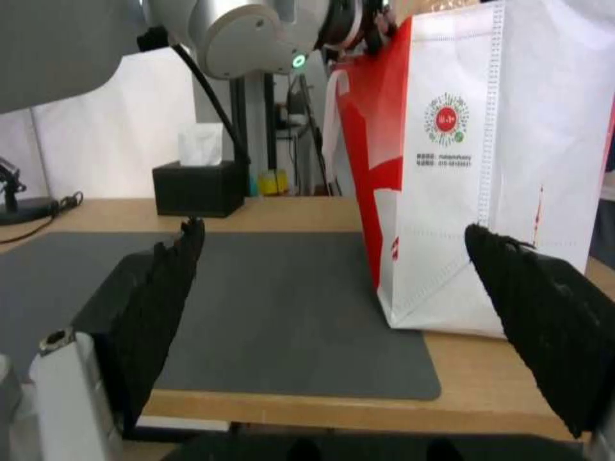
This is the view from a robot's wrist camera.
pixel (x=215, y=292) vs pixel (x=40, y=184), which is further away
(A) pixel (x=40, y=184)
(B) pixel (x=215, y=292)
(A) pixel (x=40, y=184)
How far back from the lens is pixel (x=302, y=134)?
(A) 527mm
(B) 883mm
(C) 1479mm
(D) 2477mm
(D) 2477mm
Depth of pixel (x=360, y=121) from the viewer?
(A) 411mm
(B) 751mm
(A) 411mm
